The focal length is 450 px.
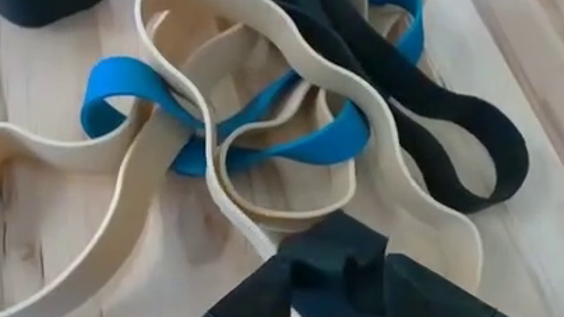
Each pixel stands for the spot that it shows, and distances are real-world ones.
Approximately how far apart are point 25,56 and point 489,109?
16.8cm

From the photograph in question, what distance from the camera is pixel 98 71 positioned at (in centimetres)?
13.3

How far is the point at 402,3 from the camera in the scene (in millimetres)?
190

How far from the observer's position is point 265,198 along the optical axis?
0.152m

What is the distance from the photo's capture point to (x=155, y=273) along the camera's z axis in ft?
0.437

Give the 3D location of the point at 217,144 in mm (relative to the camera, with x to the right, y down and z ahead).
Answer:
(-19, -4, 137)

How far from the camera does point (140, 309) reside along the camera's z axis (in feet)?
0.418

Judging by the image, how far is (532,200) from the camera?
176 millimetres

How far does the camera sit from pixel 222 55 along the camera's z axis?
0.166 meters

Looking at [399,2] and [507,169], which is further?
[399,2]

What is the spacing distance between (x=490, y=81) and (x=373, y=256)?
130 mm

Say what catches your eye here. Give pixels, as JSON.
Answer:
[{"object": "blue band", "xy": [270, 131]}, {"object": "long black band", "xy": [412, 102]}, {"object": "tan band", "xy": [285, 212]}]

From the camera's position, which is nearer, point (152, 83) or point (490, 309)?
point (490, 309)

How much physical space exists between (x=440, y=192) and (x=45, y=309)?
0.415 feet

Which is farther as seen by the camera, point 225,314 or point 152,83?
point 152,83

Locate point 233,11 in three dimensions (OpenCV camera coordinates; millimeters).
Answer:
(-16, -51, 163)

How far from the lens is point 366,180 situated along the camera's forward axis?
160 millimetres

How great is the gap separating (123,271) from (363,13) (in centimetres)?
12.3
